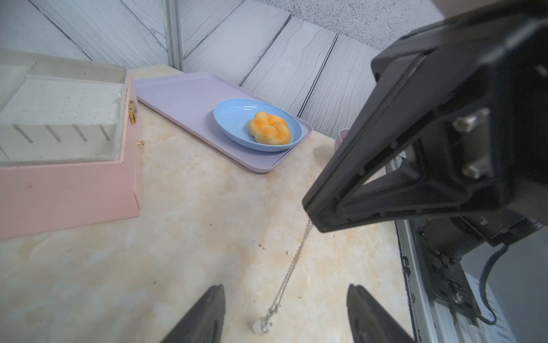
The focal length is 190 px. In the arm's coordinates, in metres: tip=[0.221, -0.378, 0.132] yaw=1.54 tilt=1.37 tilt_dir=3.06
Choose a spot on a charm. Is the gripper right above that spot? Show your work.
Charm: at (263, 326)
Spot straight below the gripper: below the picture
Gap right in the picture ≈ 0.014 m
Gap up in the picture ≈ 0.018 m
Picture right, in the arm's axes = (cos(yaw), sin(yaw)) = (cos(1.54), sin(1.54)) = (0.031, 1.000)
Picture up, in the arm's axes = (-sin(yaw), cos(yaw)) = (-1.000, 0.031)
Move = gap right × picture right + gap up × picture up = 0.014 × (0.031, 1.000) + 0.018 × (-1.000, 0.031) = (-0.018, 0.015) m
New position = tip + move = (0.221, -0.378) + (-0.018, 0.015) = (0.203, -0.363) m
Distance to move = √((-0.018)² + 0.015²) = 0.023 m
Lined up (within 0.02 m)? 0.023 ≥ 0.02, so no
